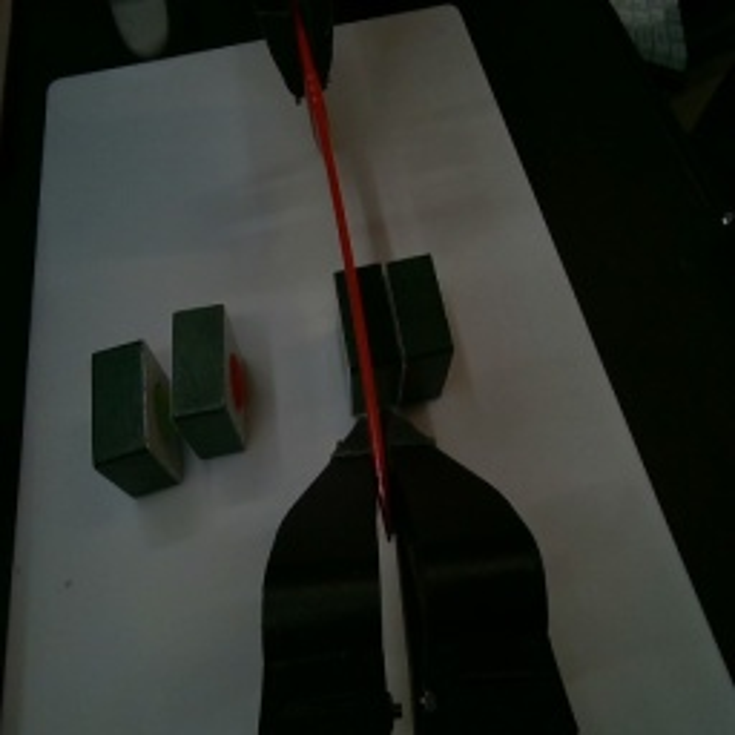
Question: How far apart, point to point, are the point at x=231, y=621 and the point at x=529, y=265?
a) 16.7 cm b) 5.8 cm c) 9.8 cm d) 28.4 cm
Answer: a)

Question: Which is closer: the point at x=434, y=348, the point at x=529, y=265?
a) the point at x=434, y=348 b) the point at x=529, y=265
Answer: a)

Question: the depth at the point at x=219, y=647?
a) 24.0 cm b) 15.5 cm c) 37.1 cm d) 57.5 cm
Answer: b)

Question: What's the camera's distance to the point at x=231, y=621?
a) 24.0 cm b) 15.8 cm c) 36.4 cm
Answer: b)

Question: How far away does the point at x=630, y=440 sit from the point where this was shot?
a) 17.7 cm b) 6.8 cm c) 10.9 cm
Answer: a)

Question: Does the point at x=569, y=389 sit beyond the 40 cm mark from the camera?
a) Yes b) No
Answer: b)

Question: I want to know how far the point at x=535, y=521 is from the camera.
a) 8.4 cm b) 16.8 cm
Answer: b)

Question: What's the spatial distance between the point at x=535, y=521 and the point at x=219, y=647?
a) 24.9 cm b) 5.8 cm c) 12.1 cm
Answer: c)

